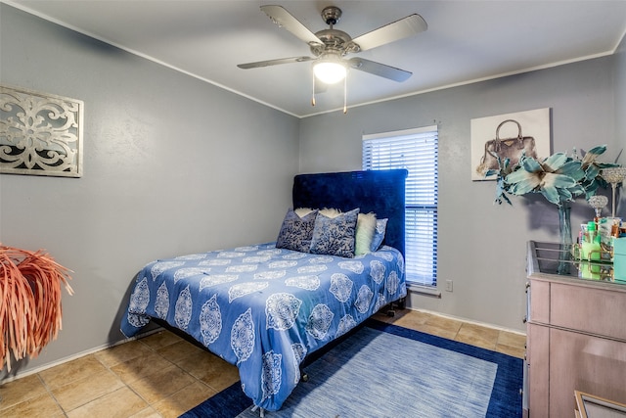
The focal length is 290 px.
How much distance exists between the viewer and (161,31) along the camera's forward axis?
2.20m

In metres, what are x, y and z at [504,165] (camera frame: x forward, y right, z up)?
(2.53, 1.66, 0.37)

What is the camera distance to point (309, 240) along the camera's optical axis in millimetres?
3098

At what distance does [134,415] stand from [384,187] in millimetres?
2895

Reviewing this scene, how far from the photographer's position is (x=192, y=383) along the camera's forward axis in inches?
77.3

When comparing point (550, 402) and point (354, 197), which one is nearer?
point (550, 402)

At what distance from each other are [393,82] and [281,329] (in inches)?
104

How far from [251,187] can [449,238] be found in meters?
2.34

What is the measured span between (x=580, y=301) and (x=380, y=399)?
1210 millimetres

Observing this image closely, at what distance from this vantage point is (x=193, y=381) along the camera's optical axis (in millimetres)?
1983

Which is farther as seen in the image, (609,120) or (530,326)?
(609,120)

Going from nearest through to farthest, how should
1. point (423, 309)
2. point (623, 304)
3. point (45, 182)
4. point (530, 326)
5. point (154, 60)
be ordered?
point (623, 304) < point (530, 326) < point (45, 182) < point (154, 60) < point (423, 309)

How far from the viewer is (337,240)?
2.87 metres

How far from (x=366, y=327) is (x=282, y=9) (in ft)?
8.67

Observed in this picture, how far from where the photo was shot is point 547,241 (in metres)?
2.60

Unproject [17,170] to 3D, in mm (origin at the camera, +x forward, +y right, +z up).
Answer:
(1951, -1980, 255)

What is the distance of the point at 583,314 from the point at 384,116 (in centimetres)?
281

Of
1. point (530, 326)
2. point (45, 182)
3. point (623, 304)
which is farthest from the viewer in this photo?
point (45, 182)

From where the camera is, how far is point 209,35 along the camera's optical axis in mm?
2225

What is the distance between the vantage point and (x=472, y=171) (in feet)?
9.67

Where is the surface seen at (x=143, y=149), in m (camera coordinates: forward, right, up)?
(2.60, -1.51, 0.53)

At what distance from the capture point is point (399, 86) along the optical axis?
314cm

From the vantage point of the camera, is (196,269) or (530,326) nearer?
(530,326)
